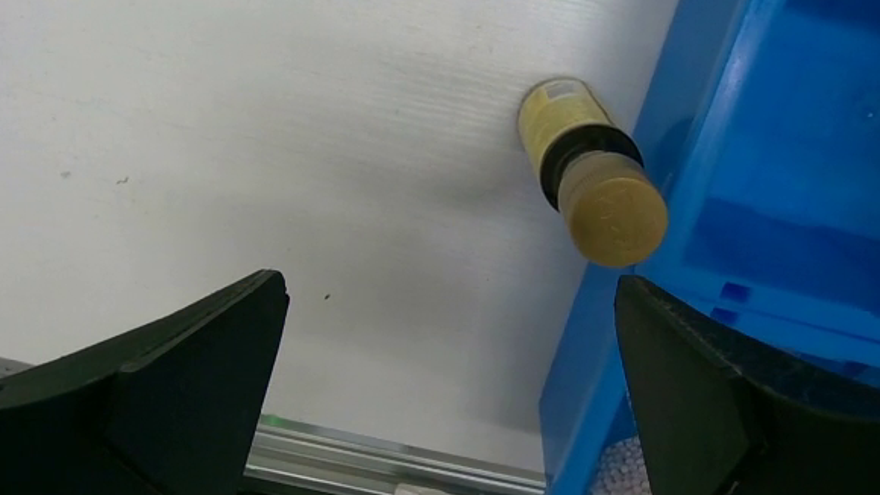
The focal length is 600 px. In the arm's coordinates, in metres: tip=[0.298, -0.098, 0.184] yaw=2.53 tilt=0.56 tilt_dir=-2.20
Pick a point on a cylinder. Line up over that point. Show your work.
Cylinder: pixel (589, 167)
Spot straight below the gripper: (455, 146)
Error right in the picture ≈ 0.042 m
Error up in the picture ≈ 0.022 m (measured in the arm's xy plane; from this camera angle, the point appears below the landing spot)
Picture right, in the arm's axes = (cos(yaw), sin(yaw)) = (cos(2.53), sin(2.53)) = (-0.819, 0.574)
Picture up, in the arm's axes = (-sin(yaw), cos(yaw)) = (-0.574, -0.819)
Move = error right × picture right + error up × picture up = 0.042 × (-0.819, 0.574) + 0.022 × (-0.574, -0.819) = (-0.047, 0.006) m
Target = tip + move = (0.298, -0.098) + (-0.047, 0.006) = (0.251, -0.092) m
Length of the move = √((-0.047)² + 0.006²) = 0.047 m
Lined up before moving (within 0.02 m)? 0.047 ≥ 0.02, so no
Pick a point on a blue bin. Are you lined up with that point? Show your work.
Blue bin: pixel (801, 129)
Spot straight below the gripper: (455, 146)
Error right in the picture ≈ 0.179 m
Error up in the picture ≈ 0.012 m
Picture right, in the arm's axes = (cos(yaw), sin(yaw)) = (cos(2.53), sin(2.53)) = (-0.819, 0.574)
Picture up, in the arm's axes = (-sin(yaw), cos(yaw)) = (-0.574, -0.819)
Move = error right × picture right + error up × picture up = 0.179 × (-0.819, 0.574) + 0.012 × (-0.574, -0.819) = (-0.153, 0.093) m
Target = tip + move = (0.298, -0.098) + (-0.153, 0.093) = (0.145, -0.005) m
Length of the move = √((-0.153)² + 0.093²) = 0.179 m
Lined up (within 0.02 m)? 0.179 ≥ 0.02, so no
